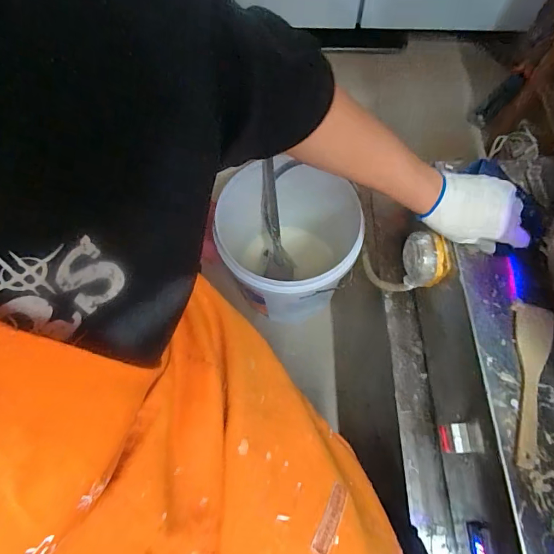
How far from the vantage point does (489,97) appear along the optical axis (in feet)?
4.410

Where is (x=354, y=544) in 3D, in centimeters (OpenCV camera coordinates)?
(8.0, 26.9, 44.9)

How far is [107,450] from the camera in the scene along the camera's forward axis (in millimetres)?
293

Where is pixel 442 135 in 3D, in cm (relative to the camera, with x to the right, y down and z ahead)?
(60.9, -52.2, 144.9)

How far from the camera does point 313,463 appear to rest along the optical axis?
0.472 m

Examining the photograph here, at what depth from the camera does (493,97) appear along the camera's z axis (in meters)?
1.337

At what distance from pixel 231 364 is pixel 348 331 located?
0.664m

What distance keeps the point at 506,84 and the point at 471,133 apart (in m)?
0.185

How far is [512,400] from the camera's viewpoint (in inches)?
20.84

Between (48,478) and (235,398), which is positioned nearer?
(48,478)

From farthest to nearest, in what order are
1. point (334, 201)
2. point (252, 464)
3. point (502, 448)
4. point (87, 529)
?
point (334, 201)
point (502, 448)
point (252, 464)
point (87, 529)

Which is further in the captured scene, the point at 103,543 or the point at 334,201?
the point at 334,201

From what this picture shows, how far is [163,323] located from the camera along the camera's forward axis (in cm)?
30.5

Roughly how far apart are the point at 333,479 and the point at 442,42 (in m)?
1.486

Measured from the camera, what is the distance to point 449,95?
142.1 cm

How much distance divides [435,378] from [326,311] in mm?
403

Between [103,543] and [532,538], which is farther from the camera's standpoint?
[532,538]

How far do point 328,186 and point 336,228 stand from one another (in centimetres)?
20.9

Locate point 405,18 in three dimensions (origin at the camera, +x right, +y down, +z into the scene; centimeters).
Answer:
(46.2, -93.2, 138.5)

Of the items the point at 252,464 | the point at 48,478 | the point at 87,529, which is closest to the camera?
the point at 48,478

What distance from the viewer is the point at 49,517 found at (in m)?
0.291

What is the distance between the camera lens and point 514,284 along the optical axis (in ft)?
1.899

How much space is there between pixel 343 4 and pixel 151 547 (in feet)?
4.887
